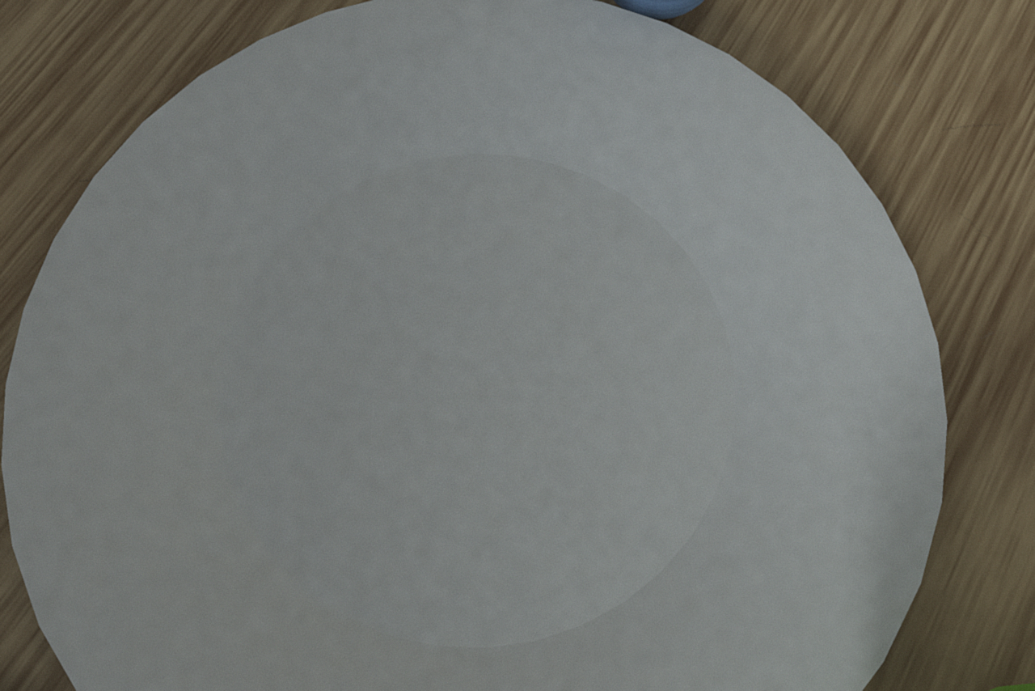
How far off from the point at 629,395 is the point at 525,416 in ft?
0.100

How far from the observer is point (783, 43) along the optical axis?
323mm

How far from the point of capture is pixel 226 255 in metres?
0.289

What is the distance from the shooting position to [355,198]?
29.9cm

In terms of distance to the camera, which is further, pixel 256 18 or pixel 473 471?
pixel 256 18

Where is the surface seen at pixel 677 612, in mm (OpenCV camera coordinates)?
(42, 70, 252)

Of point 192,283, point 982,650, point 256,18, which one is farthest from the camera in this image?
point 256,18

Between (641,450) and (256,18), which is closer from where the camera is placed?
(641,450)

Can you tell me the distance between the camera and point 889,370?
268 mm

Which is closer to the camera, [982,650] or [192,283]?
[982,650]

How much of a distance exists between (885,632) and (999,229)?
5.33 inches

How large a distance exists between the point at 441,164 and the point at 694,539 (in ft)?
0.453

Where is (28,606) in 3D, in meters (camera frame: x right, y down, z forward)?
(-0.133, 0.071, 0.260)

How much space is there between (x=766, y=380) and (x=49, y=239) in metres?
0.222

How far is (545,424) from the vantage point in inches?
10.76

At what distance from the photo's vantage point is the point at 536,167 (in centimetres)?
30.2

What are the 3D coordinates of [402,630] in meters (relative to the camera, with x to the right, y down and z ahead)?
(-0.031, 0.075, 0.254)

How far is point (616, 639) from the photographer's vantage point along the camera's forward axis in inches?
9.86

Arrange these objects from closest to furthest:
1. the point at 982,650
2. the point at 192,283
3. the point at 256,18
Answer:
the point at 982,650, the point at 192,283, the point at 256,18

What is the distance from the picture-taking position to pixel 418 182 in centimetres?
30.1

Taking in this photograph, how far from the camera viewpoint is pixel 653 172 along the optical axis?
298 mm

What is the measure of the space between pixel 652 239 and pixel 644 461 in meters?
0.070

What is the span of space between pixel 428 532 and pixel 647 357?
8.1 centimetres
